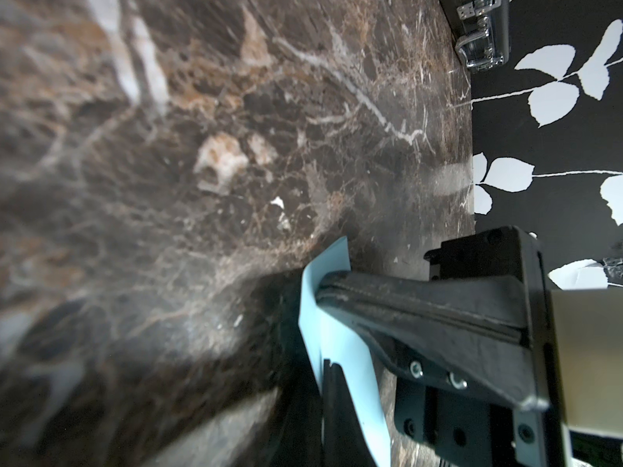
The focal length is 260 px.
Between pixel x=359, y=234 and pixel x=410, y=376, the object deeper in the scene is pixel x=359, y=234.
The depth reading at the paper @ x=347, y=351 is 110 millimetres.
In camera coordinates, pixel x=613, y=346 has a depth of 83 millimetres.
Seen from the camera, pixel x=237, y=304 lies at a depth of 74 millimetres.
